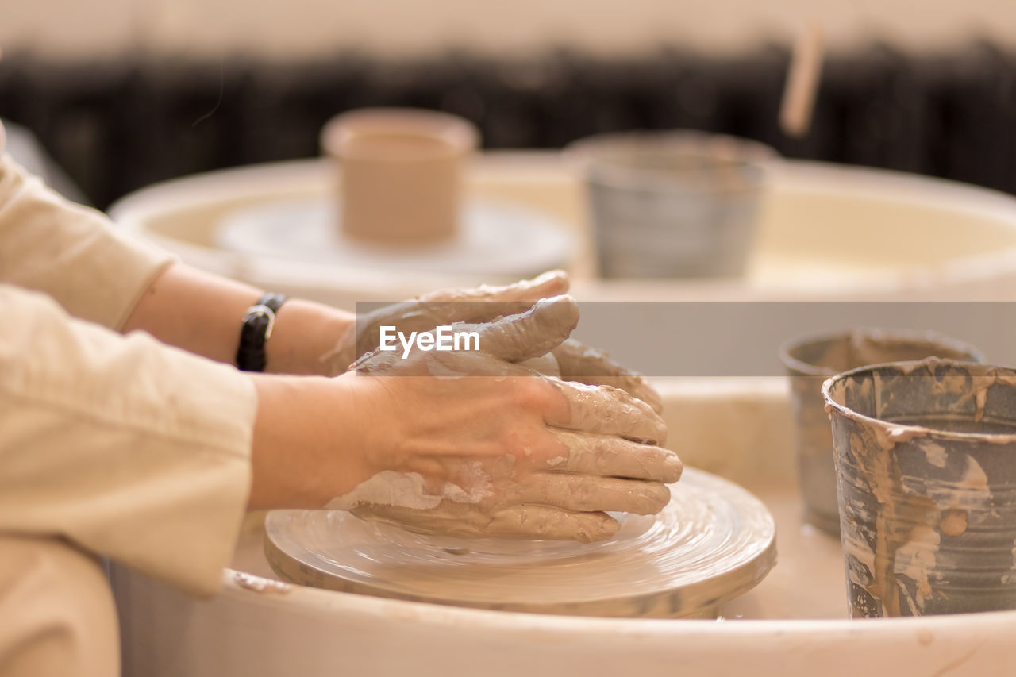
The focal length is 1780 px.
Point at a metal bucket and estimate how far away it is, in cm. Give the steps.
Pixel: (812, 409)
Opposite edges: (804, 520), (885, 330)
Size in the image = sqrt((885 - 804)**2 + (520 - 330)**2) = 207 px
Real size ~ 12.5 cm
Depth = focal length * real size / size in the image = 1780 * 12.5 / 207 = 107.5 cm
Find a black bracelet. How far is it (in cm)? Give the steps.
Pixel: (257, 332)
Opposite edges: (244, 370), (271, 294)
Size in the image = sqrt((271 - 244)**2 + (370 - 294)**2) = 81 px
Real size ~ 4.9 cm
Depth = focal length * real size / size in the image = 1780 * 4.9 / 81 = 107.7 cm
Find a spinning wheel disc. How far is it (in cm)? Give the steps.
Pixel: (546, 571)
Opposite edges: (269, 562), (773, 554)
Size in the image = sqrt((773 - 269)**2 + (562 - 554)**2) = 504 px
Real size ~ 26.4 cm
Depth = focal length * real size / size in the image = 1780 * 26.4 / 504 = 93.2 cm
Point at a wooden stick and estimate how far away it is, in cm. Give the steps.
Pixel: (802, 82)
Opposite edges: (791, 135), (813, 22)
Size in the image = sqrt((813 - 791)**2 + (135 - 22)**2) = 115 px
Real size ~ 9.4 cm
Depth = focal length * real size / size in the image = 1780 * 9.4 / 115 = 145.5 cm
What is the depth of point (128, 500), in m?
0.812
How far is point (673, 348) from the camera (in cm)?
141.2
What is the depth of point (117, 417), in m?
0.812
